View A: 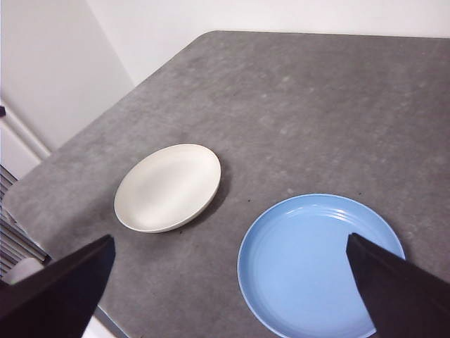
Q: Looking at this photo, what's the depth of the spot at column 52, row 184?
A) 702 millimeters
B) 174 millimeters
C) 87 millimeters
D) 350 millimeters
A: A) 702 millimeters
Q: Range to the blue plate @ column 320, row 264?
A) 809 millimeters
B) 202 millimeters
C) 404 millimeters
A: C) 404 millimeters
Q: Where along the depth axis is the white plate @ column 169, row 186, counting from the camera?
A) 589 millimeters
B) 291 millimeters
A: A) 589 millimeters
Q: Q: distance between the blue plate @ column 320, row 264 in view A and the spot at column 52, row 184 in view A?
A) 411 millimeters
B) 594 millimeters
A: B) 594 millimeters
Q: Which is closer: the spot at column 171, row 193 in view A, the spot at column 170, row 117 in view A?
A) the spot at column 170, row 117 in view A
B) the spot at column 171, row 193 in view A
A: B) the spot at column 171, row 193 in view A
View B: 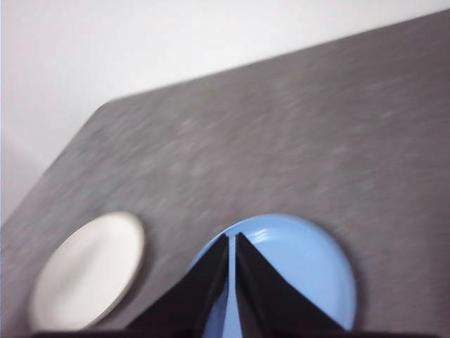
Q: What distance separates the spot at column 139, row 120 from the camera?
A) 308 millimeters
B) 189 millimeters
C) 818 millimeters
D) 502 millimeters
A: C) 818 millimeters
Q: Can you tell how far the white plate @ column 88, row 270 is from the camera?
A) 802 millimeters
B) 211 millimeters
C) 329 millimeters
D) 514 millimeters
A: D) 514 millimeters
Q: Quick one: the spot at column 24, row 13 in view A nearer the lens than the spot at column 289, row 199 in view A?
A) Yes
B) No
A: B) No
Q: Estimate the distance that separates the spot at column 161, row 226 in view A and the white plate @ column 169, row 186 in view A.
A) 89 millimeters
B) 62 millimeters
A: A) 89 millimeters
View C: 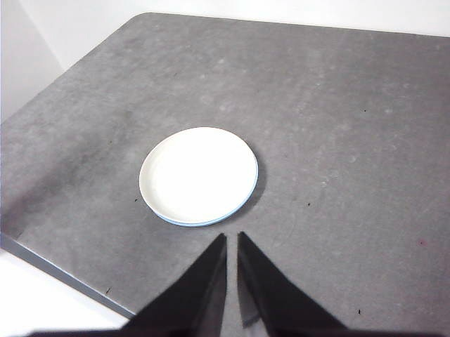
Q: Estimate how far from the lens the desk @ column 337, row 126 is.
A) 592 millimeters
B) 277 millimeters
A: A) 592 millimeters
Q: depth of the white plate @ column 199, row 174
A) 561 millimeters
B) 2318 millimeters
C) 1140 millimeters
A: A) 561 millimeters
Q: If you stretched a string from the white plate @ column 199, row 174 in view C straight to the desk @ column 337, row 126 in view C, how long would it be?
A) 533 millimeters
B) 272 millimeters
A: B) 272 millimeters
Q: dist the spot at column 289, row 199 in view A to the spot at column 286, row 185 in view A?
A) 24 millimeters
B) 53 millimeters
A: B) 53 millimeters
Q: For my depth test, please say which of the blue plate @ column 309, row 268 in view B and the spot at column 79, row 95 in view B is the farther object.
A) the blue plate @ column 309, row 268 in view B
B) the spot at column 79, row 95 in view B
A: B) the spot at column 79, row 95 in view B
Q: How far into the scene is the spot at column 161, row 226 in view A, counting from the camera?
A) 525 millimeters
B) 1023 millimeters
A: A) 525 millimeters
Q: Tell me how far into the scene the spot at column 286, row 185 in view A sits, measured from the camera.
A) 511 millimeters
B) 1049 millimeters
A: A) 511 millimeters
